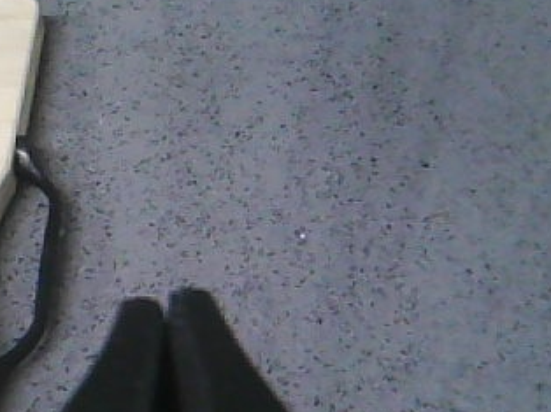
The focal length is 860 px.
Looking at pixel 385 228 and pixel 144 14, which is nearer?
pixel 385 228

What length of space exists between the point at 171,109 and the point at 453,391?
15.7cm

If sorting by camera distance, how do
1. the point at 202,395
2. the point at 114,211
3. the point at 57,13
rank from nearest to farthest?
the point at 202,395
the point at 114,211
the point at 57,13

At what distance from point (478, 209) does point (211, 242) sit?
103mm

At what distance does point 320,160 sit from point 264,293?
0.066 m

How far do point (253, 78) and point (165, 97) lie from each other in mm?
40

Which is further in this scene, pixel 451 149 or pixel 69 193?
pixel 451 149

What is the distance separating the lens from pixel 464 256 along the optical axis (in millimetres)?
330

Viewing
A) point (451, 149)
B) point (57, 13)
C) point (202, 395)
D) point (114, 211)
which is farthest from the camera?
point (57, 13)

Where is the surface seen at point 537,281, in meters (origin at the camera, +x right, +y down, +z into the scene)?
(0.093, 0.026, 0.326)

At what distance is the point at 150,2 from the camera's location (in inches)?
15.81

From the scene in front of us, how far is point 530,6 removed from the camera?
412 millimetres

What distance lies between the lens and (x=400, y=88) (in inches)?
14.85

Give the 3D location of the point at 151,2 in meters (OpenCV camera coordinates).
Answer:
(-0.059, -0.097, 0.402)

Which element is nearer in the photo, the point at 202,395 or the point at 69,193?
the point at 202,395

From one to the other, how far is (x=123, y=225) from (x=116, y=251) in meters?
0.012

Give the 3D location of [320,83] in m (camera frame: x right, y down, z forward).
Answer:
(0.020, -0.054, 0.377)

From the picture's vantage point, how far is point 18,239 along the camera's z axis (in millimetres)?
322

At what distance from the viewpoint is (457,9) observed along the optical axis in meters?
0.408

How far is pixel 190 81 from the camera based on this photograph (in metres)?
0.374

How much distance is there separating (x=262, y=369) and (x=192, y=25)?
0.171 metres

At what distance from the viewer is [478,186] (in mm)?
349

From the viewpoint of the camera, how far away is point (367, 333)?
31.0 cm
